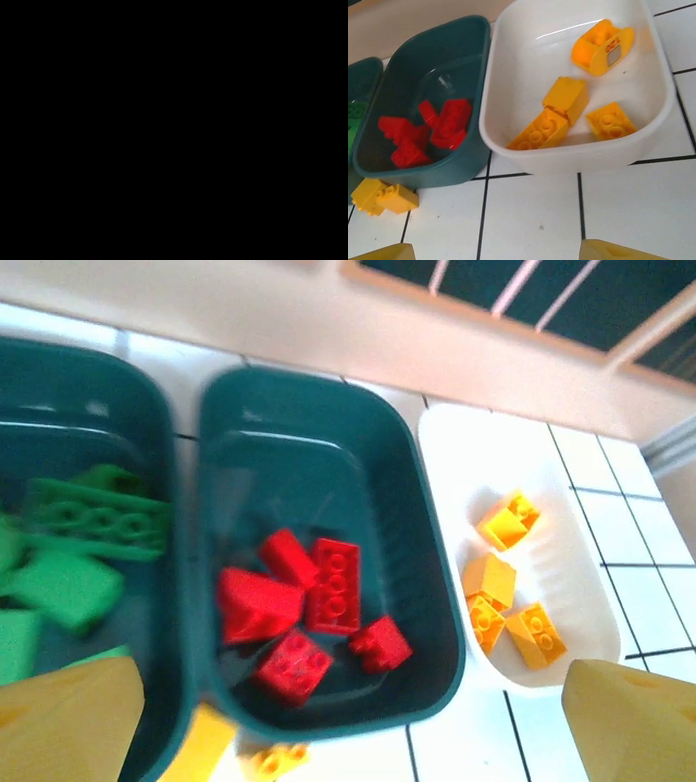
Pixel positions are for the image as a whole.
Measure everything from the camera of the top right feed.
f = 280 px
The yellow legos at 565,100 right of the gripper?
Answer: yep
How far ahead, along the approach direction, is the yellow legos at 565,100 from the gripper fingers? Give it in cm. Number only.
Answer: 20.7
